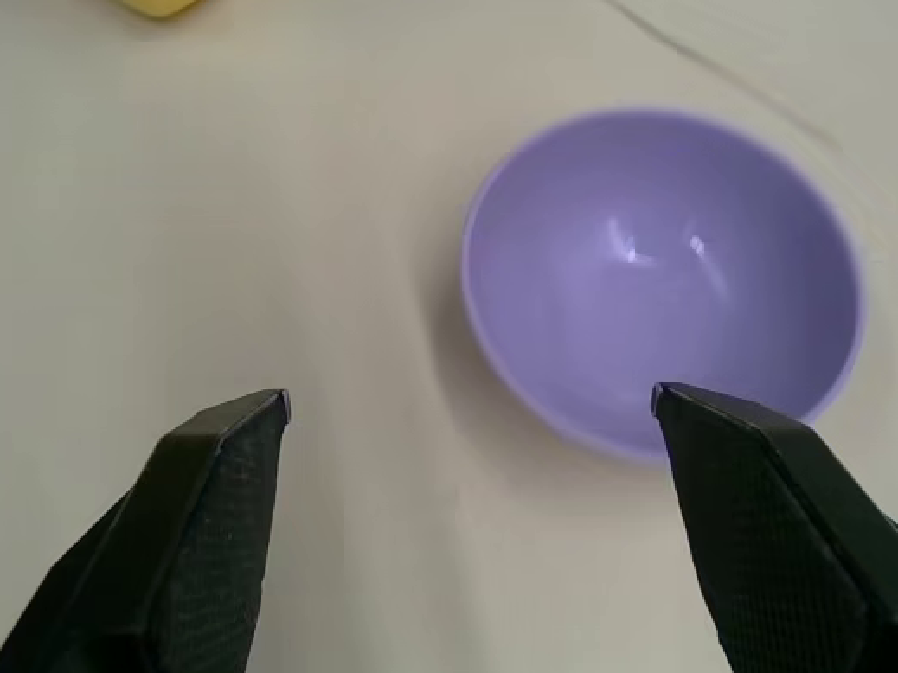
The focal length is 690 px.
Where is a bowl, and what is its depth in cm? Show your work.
Position in the image: (646, 249)
Opposite edges: (471, 326), (843, 230)
Size in pixels = sqrt((843 - 471)^2 + (326 - 230)^2) = 384 px
Real size ≈ 13.5 cm
Depth = focal length * real size / size in pixels = 690 * 13.5 / 384 = 24.3 cm
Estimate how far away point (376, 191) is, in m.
0.293
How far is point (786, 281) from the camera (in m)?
0.251
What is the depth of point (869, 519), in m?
0.064
